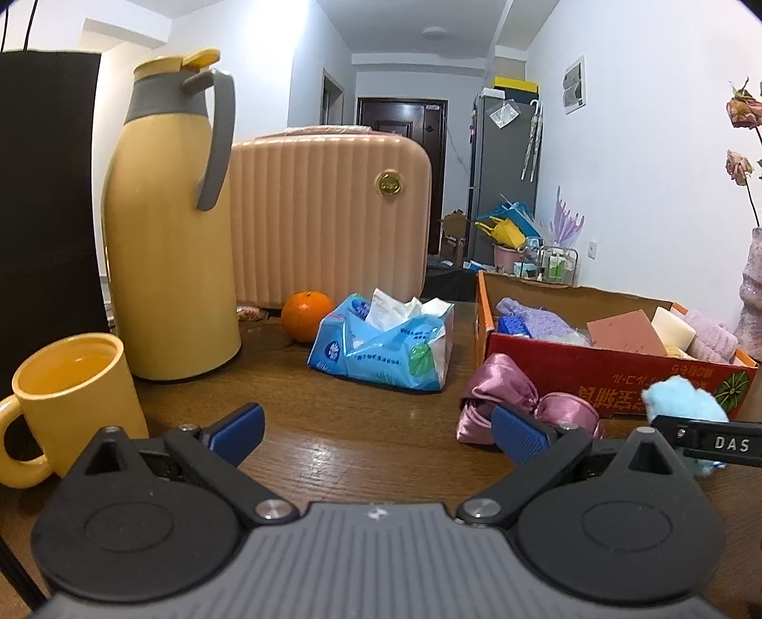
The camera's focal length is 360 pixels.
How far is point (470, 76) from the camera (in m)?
3.791
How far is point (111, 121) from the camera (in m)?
2.404
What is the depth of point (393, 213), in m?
0.408
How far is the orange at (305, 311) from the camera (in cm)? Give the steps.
True size: about 6.1 cm
Edge pixels: (290, 337), (318, 292)
Size in pixels = sqrt((318 - 290)^2 + (337 - 292)^2) = 53 px
Distance from the camera = focal length * true size / size in pixels = 360 * 6.1 / 53 = 41.4 cm
